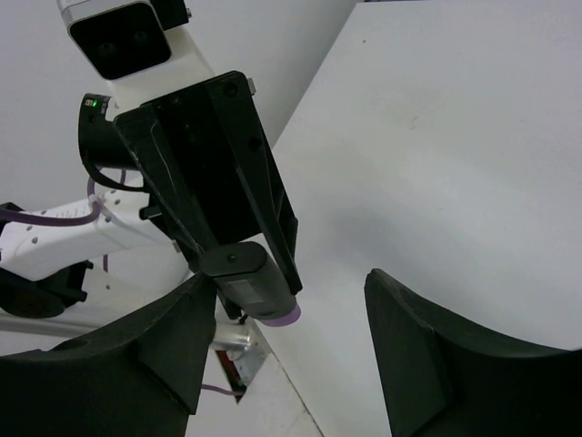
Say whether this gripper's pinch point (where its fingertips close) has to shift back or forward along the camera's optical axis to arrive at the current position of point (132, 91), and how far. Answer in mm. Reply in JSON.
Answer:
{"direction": "forward", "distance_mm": 56}

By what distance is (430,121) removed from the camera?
568 millimetres

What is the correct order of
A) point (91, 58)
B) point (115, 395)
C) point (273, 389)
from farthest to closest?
point (273, 389), point (91, 58), point (115, 395)

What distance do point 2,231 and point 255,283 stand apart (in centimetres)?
40.1

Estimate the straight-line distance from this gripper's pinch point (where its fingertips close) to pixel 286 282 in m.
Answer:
0.02

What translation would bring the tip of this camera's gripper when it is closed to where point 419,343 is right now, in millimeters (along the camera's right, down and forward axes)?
(32, 7, -63)

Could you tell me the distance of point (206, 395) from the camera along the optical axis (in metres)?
0.76

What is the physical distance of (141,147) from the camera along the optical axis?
191 millimetres

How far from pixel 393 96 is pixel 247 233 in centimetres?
51.1

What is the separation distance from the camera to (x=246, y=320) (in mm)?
729

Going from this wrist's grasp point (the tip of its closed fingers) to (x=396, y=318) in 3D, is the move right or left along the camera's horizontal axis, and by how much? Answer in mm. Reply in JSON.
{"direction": "right", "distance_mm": 32}

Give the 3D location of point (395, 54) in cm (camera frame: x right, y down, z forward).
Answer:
(18.6, -32.2, 67.8)

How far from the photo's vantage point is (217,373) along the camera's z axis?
0.75 meters

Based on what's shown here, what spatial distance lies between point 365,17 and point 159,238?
0.69m

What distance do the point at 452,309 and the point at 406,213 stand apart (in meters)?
0.16

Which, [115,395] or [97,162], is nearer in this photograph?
[115,395]

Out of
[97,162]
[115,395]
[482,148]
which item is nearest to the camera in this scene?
[115,395]

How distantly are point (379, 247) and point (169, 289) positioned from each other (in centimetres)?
70.7

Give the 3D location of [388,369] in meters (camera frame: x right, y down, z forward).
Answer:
(0.029, 0.047, 0.114)

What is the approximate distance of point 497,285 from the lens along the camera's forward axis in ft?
1.38

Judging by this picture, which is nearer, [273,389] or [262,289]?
[262,289]

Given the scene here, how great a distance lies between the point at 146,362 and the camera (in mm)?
77

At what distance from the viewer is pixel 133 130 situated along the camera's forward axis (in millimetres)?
190

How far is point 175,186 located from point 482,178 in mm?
426

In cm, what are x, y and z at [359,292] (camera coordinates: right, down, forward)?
(9.7, 11.0, 56.3)

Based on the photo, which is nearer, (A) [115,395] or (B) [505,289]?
(A) [115,395]

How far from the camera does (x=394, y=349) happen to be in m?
0.11
